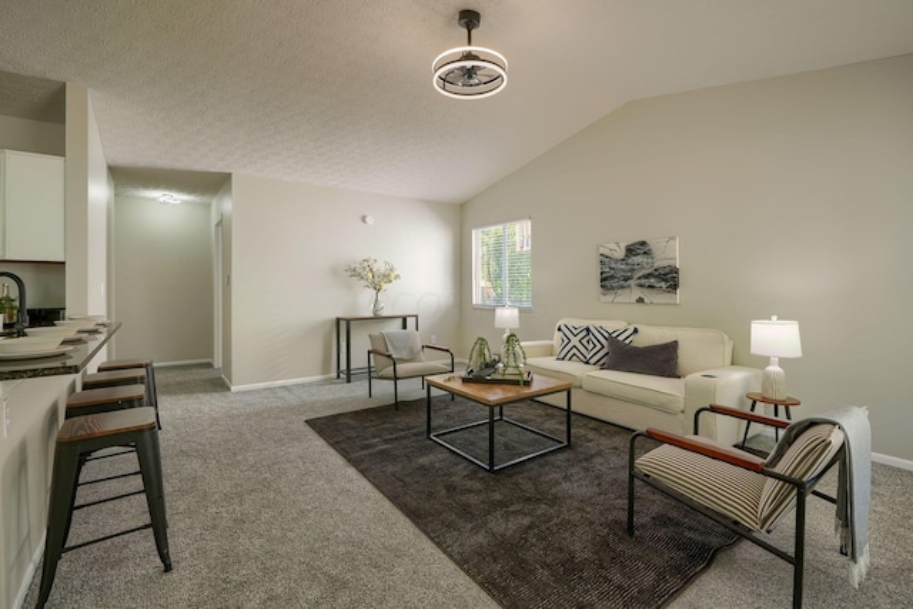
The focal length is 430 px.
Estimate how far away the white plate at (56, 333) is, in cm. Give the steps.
Opposite edges: (26, 333), (80, 335)
Physical size: about 25.0 cm
Apparent size = sqrt((80 - 26)^2 + (335 - 333)^2) = 54 px
Depth = focal length * physical size / apparent size = 430 * 25.0 / 54 = 199.1 cm
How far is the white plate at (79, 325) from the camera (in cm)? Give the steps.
Opposite edges: (54, 323), (98, 327)
Physical size: about 25.0 cm
Apparent size = sqrt((98 - 54)^2 + (327 - 323)^2) = 44 px
Depth = focal length * physical size / apparent size = 430 * 25.0 / 44 = 244.3 cm
